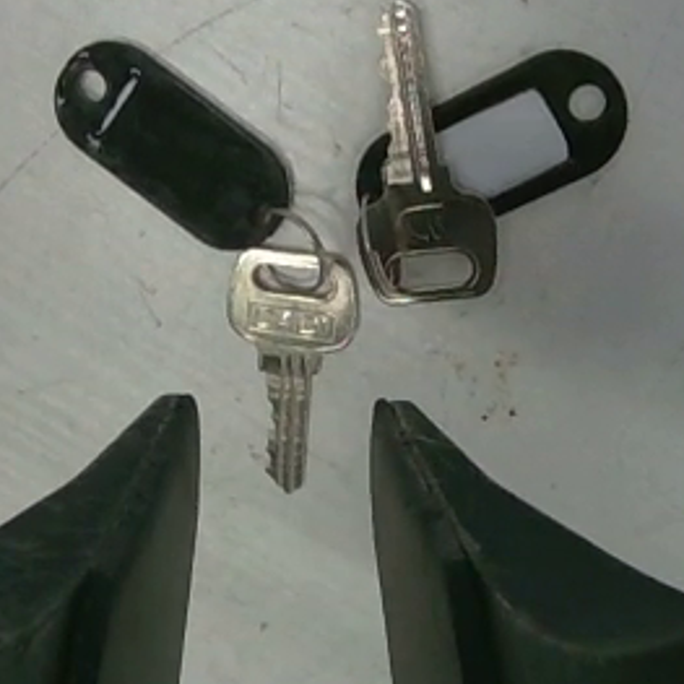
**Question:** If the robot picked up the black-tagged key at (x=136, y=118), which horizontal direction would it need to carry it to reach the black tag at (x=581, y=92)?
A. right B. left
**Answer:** A. right

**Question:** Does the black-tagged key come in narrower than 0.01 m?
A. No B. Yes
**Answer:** A. No

